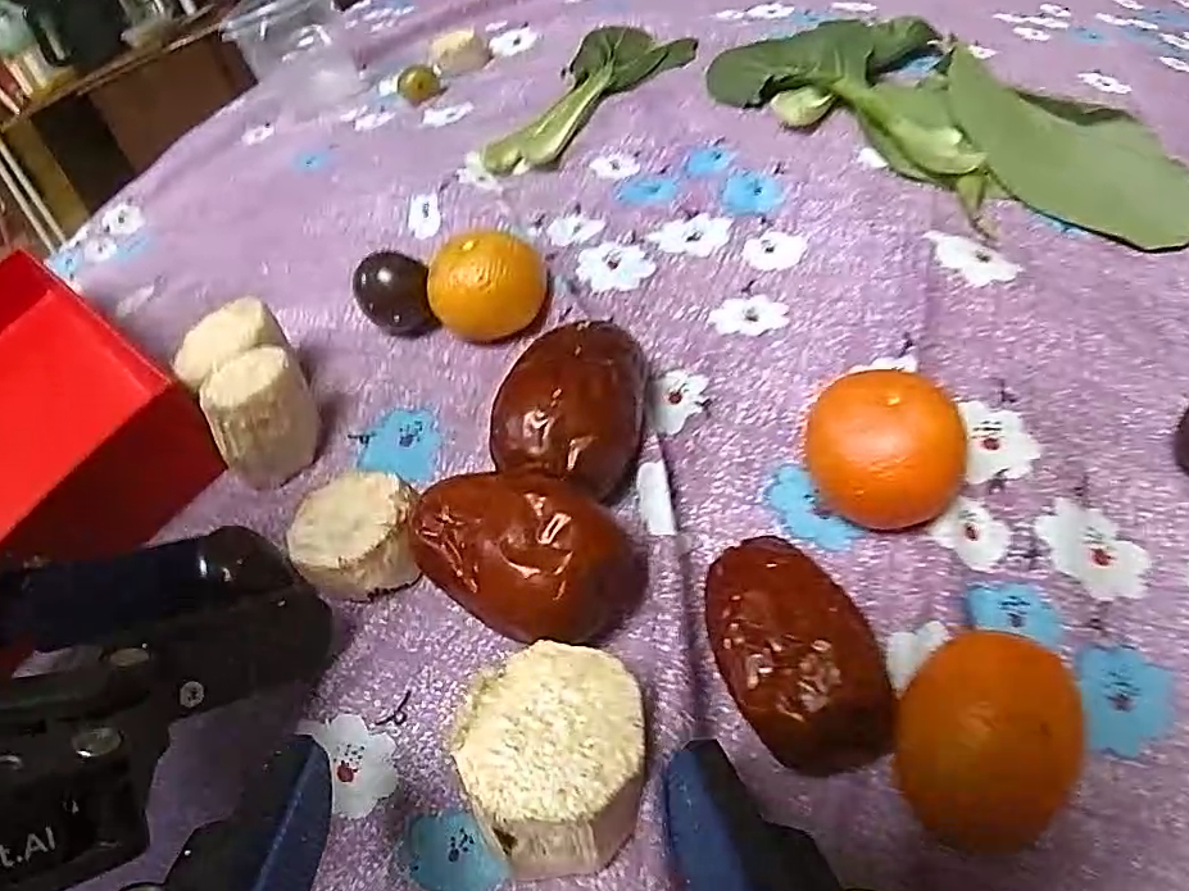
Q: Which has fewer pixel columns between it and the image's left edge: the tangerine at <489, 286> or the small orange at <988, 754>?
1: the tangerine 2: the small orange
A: 1
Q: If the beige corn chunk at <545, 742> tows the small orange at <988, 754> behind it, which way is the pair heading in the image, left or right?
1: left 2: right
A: 1
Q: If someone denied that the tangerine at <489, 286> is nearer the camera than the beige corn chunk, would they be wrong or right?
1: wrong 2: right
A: 2
